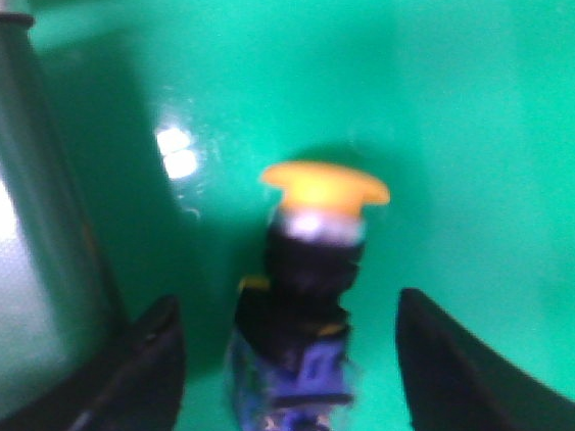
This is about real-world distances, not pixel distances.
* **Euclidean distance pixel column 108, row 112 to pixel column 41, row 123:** 1.4 inches
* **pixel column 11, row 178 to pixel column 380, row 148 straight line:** 3.8 inches
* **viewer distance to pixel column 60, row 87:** 5.3 inches
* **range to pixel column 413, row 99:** 5.9 inches
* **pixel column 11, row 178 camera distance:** 4.0 inches
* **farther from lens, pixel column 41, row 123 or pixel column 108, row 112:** pixel column 108, row 112
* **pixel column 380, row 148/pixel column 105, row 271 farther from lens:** pixel column 380, row 148
